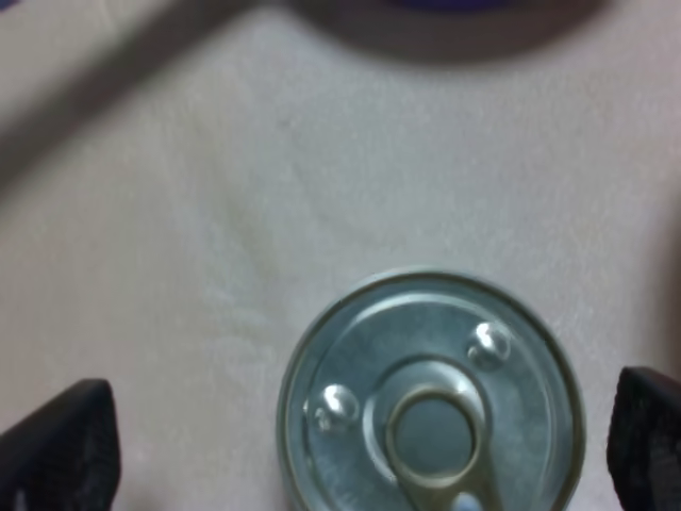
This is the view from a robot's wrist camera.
For my depth test, please say which of the beige table at (213, 192) and the tin can at (431, 395) is the farther object.
beige table
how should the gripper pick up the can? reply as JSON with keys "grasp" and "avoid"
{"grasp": "close the fingers on opposite sides of the can body, below the rim", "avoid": "pulling on the ring tab, which could open the lid"}
Give an estimate of the distance between the tin can at (431, 395) and pixel (155, 188). Answer in meters. Number only.
0.094
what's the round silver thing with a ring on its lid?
a metal can with a pull tab
What's the depth to pixel (101, 219)? Answer in meters. Number only.
0.174
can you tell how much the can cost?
No, there's no way to tell its price from this photo.
Tell me whether pixel (597, 434) is closer to the camera than pixel (530, 468). Yes or no?
no
